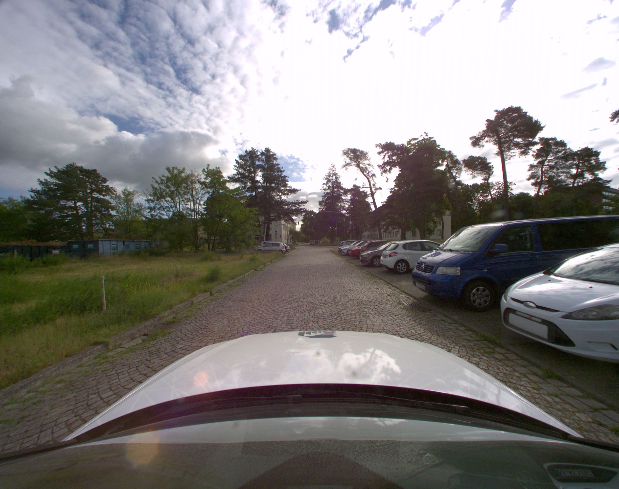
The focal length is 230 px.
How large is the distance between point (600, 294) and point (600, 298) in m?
0.13

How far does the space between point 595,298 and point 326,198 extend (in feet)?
223

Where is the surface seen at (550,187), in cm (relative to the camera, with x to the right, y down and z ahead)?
(4935, -1153, 4837)

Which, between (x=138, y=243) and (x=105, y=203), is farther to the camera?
(x=105, y=203)

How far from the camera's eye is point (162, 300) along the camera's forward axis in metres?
5.18

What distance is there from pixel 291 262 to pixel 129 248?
57.2ft

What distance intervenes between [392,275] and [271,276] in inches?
210

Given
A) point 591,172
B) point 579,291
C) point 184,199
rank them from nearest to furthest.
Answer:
point 579,291
point 184,199
point 591,172

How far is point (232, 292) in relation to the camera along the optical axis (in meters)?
7.42

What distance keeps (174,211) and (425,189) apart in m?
28.6

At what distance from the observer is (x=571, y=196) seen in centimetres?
4668

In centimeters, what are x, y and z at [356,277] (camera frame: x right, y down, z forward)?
(178, 139, 961)

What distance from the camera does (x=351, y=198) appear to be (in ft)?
224

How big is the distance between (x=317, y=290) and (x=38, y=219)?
204 feet

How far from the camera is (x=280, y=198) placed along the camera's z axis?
49.9 metres

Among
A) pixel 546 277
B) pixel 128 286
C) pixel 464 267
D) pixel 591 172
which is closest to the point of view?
pixel 546 277

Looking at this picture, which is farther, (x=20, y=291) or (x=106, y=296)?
(x=20, y=291)

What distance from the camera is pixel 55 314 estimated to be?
435 centimetres

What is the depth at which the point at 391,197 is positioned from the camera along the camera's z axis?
30350 millimetres

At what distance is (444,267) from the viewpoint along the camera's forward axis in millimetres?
5271

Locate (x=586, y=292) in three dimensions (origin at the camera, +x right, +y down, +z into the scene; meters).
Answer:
(3.49, 0.62, 2.96)

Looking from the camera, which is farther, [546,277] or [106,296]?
[106,296]

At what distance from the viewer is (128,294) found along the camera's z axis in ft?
19.4
